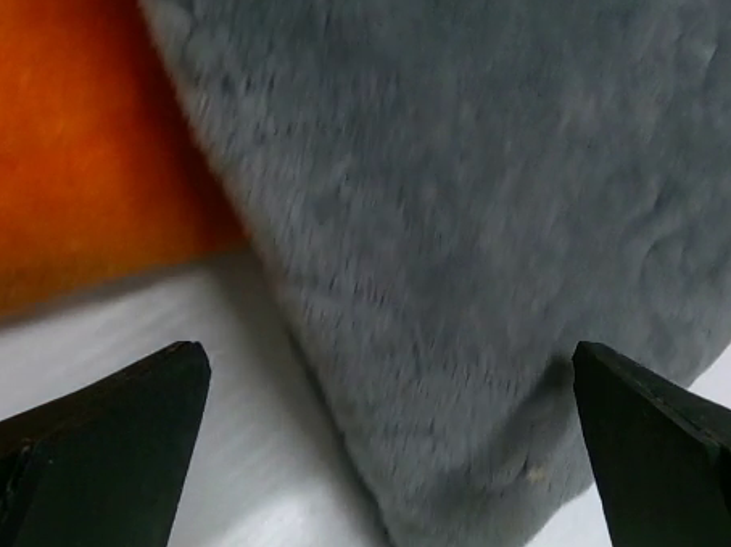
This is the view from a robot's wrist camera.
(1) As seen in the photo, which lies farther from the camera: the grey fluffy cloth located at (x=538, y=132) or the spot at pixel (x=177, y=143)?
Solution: The grey fluffy cloth located at (x=538, y=132) is further away.
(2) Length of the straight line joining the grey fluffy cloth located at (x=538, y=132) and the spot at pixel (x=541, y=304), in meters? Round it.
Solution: My estimate is 0.04 m.
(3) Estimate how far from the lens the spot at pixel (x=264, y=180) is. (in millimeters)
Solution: The camera is 101 mm from the spot at pixel (x=264, y=180).
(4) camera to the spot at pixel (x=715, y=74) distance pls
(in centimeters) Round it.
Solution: I'd say 18 cm.
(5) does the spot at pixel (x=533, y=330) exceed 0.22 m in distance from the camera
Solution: No
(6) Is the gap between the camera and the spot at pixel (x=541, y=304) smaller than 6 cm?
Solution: No
